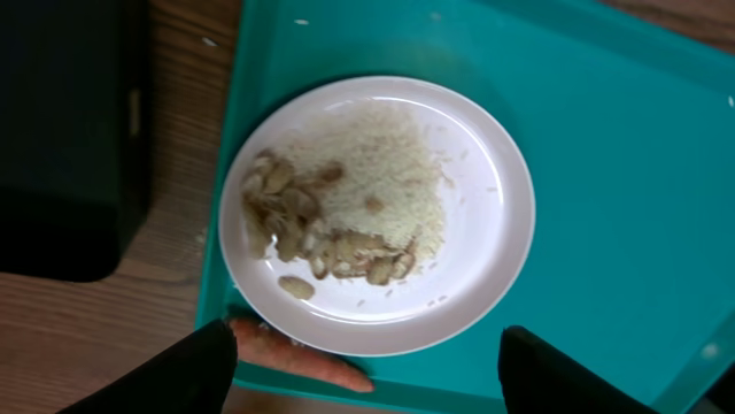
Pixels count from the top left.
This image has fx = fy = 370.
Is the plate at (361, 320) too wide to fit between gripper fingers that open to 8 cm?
yes
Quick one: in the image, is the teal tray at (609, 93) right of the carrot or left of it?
right
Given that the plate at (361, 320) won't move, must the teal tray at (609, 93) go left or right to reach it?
left
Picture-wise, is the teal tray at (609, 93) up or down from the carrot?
up
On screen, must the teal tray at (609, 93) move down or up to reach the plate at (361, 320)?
down
